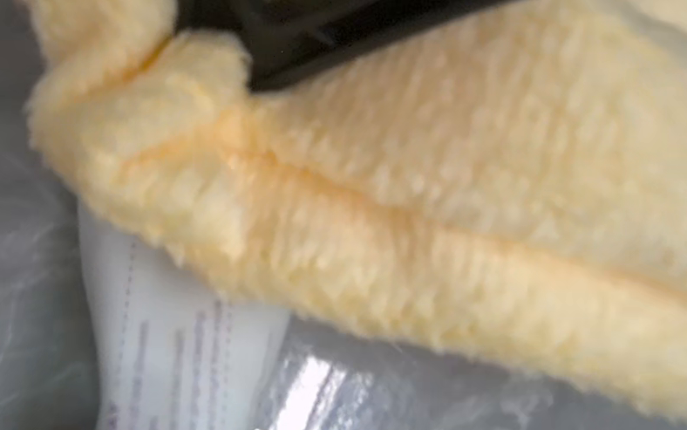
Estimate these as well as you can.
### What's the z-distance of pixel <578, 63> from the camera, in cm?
It's about 7.6 cm away.

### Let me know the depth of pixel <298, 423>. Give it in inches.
Estimated at 4.5 in.

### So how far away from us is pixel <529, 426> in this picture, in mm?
Its depth is about 137 mm.

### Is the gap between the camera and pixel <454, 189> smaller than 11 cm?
Yes.

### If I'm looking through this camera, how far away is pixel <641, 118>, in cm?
That's 7.9 cm.

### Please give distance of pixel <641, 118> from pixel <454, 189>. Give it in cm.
I'd say 2.2 cm.

